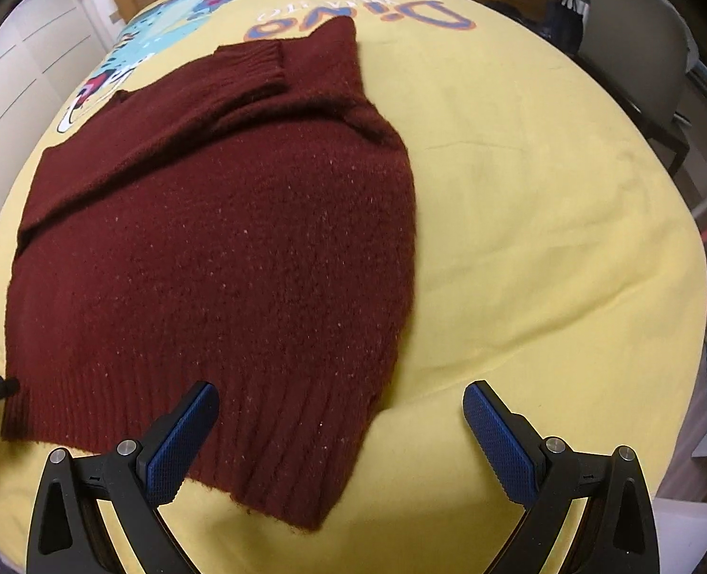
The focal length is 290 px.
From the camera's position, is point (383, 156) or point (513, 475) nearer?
point (513, 475)

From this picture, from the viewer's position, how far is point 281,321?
143 millimetres

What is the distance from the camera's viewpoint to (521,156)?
18.0 centimetres

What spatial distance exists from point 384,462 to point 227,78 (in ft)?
1.055

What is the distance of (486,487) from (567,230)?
0.546 feet

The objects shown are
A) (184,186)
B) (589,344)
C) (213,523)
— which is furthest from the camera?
(184,186)

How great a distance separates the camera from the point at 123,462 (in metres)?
0.050

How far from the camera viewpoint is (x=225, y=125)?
7.69 inches

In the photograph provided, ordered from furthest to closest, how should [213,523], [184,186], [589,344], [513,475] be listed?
1. [184,186]
2. [589,344]
3. [213,523]
4. [513,475]

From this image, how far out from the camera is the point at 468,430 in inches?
4.87

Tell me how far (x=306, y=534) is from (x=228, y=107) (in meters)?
0.294

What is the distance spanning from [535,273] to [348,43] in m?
0.265

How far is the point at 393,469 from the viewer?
0.120m

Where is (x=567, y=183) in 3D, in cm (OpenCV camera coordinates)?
(16.5, -8.1, 17.1)

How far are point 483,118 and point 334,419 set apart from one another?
0.240 meters

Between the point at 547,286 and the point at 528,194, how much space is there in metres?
0.066

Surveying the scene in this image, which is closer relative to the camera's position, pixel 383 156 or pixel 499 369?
pixel 499 369

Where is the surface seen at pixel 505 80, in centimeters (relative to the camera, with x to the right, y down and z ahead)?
(15.9, -21.4, 21.7)

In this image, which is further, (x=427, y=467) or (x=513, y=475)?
(x=427, y=467)

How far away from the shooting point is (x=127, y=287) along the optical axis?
6.21 inches

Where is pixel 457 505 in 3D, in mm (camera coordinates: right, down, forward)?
(51, 105, 106)

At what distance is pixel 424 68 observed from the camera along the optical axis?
8.79 inches

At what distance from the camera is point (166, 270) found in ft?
0.519
